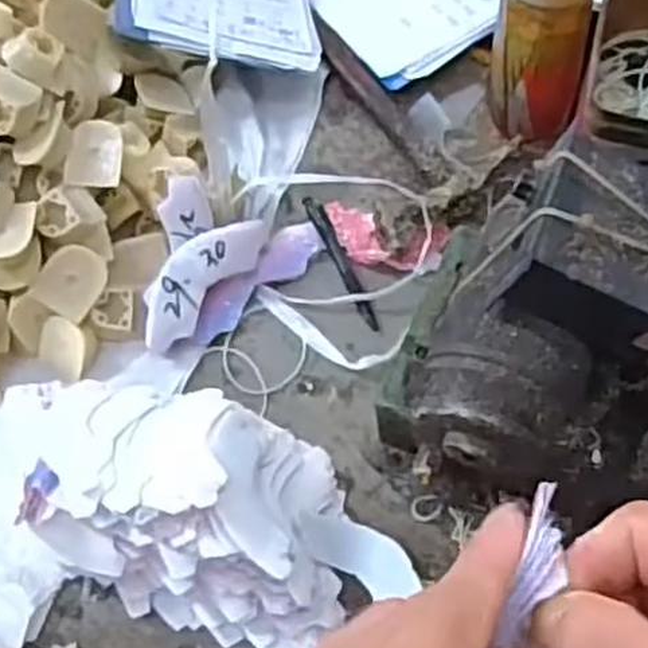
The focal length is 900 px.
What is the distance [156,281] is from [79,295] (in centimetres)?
5.5

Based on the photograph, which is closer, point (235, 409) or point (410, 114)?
point (235, 409)

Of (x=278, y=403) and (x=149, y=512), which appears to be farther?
(x=278, y=403)

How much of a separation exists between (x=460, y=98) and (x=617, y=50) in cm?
13.5

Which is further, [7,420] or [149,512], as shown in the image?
[7,420]

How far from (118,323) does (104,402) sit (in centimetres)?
7.8

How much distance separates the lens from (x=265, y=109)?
2.511 ft

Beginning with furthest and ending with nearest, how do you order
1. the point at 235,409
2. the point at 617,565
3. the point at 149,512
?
1. the point at 235,409
2. the point at 149,512
3. the point at 617,565

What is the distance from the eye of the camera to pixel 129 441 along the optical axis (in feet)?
1.913

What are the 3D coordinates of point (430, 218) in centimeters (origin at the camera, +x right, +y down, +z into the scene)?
(8.2, -7.9, 68.0)

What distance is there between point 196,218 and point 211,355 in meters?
0.103

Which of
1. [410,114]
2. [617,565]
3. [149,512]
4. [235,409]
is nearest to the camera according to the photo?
[617,565]

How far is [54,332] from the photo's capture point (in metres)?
0.674

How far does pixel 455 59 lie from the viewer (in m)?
0.761

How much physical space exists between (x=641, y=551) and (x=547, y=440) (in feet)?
0.793

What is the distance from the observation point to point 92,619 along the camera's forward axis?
598 millimetres

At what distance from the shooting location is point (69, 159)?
2.207ft

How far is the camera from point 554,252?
0.437 m

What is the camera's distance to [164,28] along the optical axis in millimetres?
717

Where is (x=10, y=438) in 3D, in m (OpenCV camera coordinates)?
(-0.218, 0.081, 0.644)

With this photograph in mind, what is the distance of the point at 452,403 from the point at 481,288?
71 mm

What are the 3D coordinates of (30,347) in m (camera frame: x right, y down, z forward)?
(-0.215, 0.018, 0.679)

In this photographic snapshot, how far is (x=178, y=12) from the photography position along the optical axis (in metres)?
0.732
